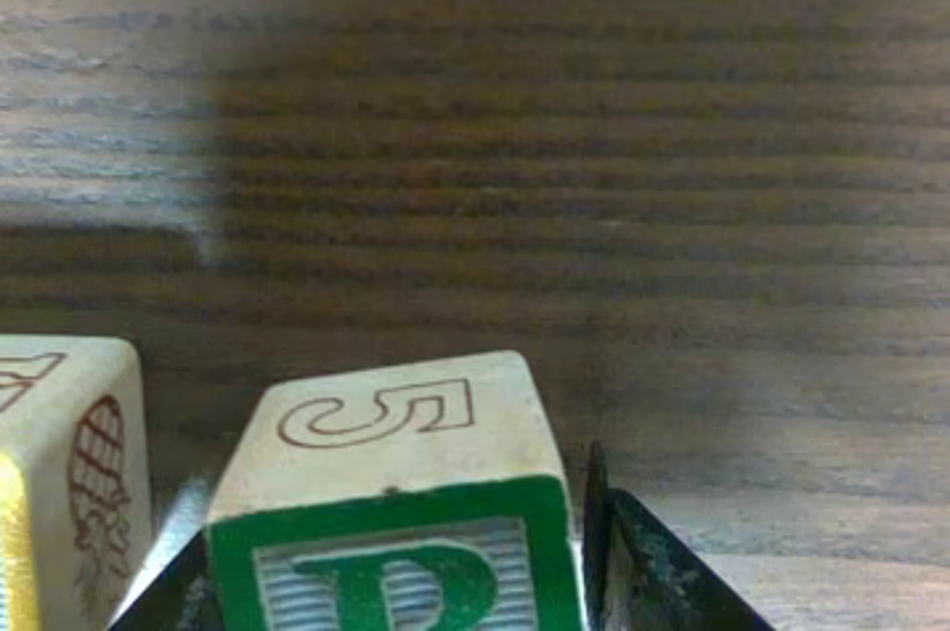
State the gripper-frame displacement from the fingertips to the block seen at (388, 513).

The move is 0.1 centimeters to the left, 1.6 centimeters up and 0.8 centimeters back.

